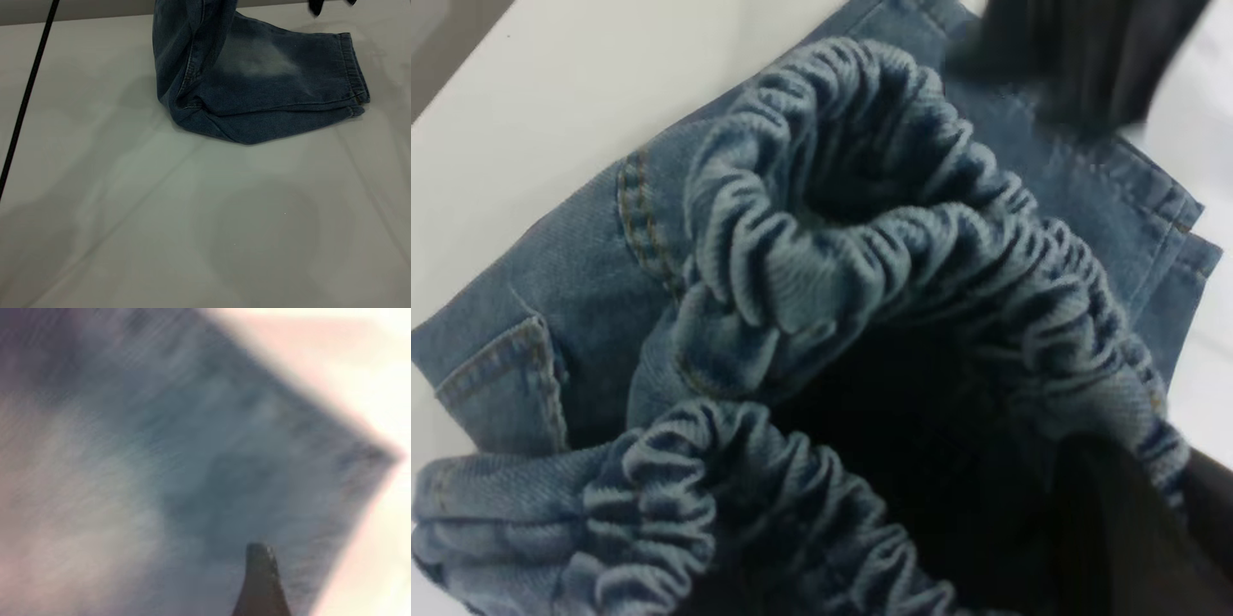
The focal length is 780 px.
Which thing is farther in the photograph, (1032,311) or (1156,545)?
(1032,311)

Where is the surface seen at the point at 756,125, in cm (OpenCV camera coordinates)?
(-1.3, -3.3, 13.7)

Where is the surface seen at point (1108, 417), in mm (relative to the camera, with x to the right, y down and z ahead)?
(42, 15, 121)

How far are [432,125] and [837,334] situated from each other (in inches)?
11.81

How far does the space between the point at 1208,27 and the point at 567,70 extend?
31.7 cm

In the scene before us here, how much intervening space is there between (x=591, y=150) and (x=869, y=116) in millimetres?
247

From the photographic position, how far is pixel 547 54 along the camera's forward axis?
1.180 ft

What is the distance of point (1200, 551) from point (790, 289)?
2.52 inches

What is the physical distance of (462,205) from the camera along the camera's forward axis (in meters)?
0.343

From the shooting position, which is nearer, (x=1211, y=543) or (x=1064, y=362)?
(x=1211, y=543)

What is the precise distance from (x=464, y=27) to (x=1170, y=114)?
1.107ft

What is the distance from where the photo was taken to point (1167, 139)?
1.282 feet

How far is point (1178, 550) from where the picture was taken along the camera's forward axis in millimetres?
93

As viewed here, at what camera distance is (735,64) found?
1.204ft

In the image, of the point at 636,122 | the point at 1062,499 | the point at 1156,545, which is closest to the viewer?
the point at 1156,545

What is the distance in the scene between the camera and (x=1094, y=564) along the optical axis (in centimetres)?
9.1

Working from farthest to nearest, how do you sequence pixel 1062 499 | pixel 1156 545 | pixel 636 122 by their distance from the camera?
pixel 636 122 → pixel 1062 499 → pixel 1156 545

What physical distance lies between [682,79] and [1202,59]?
0.259 m

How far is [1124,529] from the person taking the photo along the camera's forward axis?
0.097 m

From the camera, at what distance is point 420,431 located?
324 millimetres

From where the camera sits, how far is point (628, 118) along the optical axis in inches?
14.14

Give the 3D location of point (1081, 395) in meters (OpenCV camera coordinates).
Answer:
(0.039, 0.012, 0.122)

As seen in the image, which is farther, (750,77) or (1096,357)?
(750,77)
